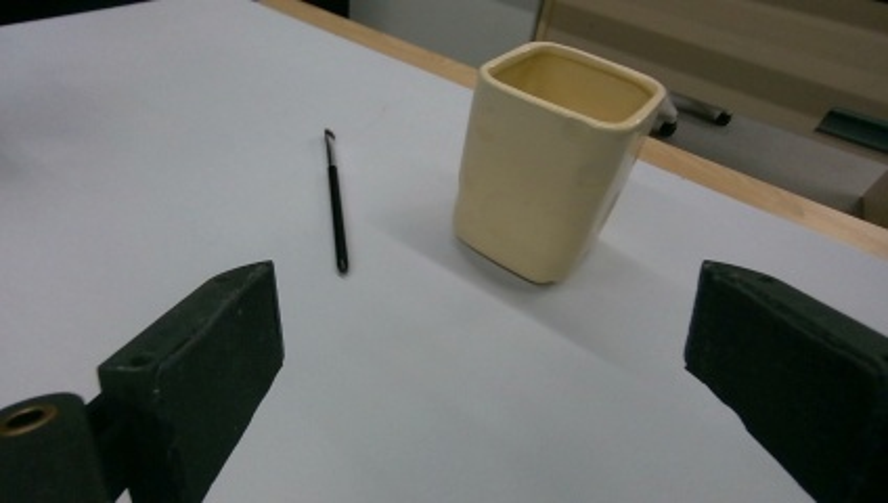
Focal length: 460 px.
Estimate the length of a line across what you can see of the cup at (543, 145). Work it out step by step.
Actual size ≈ 12.8 cm
Edge pixels: (476, 249), (600, 57)
Apparent size = √((600 - 476)² + (249 - 57)²) = 229 px
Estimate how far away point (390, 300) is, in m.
0.250
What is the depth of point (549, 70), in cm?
26.9
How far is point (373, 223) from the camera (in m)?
0.295
